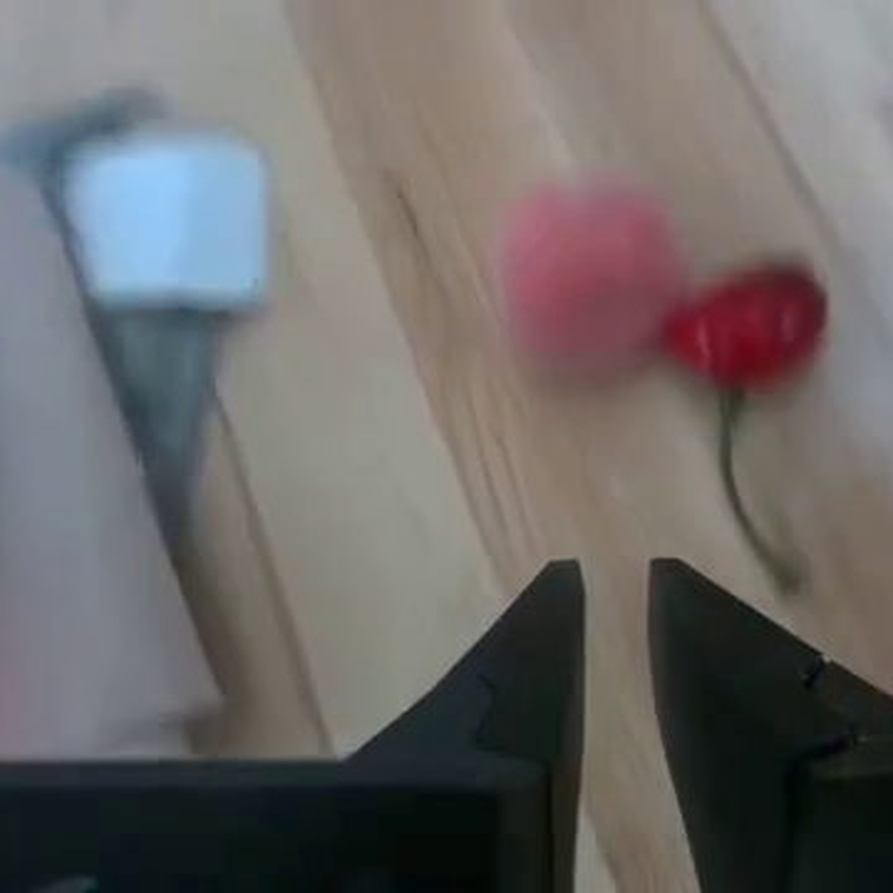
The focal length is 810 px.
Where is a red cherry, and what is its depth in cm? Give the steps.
Pixel: (742, 336)
Edges: (698, 370), (817, 280)
Apparent span = sqrt((817 - 698)**2 + (370 - 280)**2) = 149 px
True span ~ 2.2 cm
Depth = focal length * true span / apparent span = 810 * 2.2 / 149 = 12.0 cm
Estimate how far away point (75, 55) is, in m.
0.19
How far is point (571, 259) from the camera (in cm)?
12.4
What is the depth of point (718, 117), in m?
0.14
